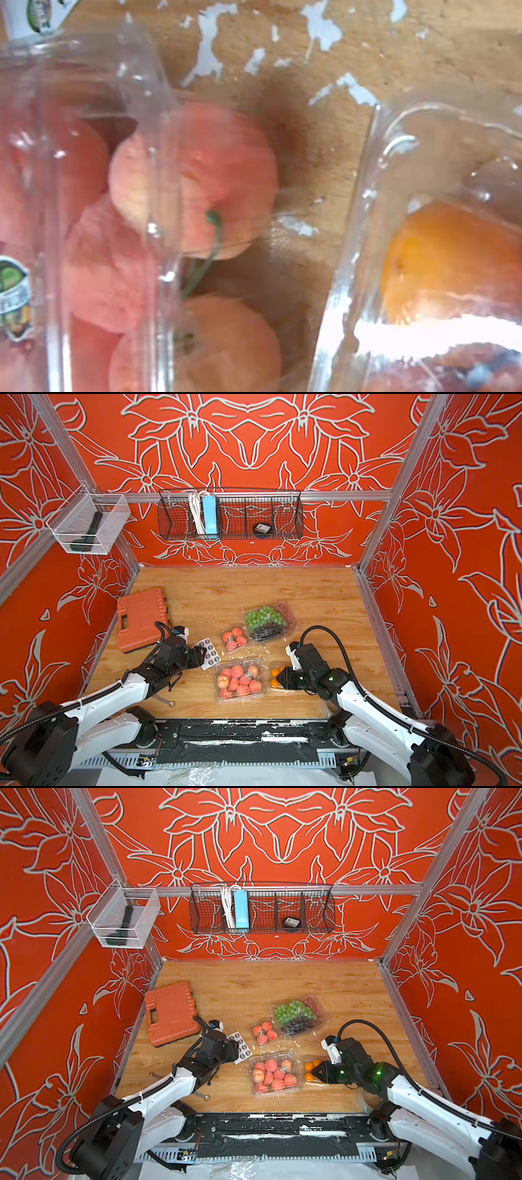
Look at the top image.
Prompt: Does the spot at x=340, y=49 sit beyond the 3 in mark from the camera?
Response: Yep

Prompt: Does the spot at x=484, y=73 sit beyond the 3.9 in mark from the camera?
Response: Yep

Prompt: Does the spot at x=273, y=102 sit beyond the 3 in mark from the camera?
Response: Yep

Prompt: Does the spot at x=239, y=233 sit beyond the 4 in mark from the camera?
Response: Yep

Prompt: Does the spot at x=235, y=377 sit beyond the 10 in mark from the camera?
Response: Nope

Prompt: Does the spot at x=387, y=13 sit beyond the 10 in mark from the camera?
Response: Nope

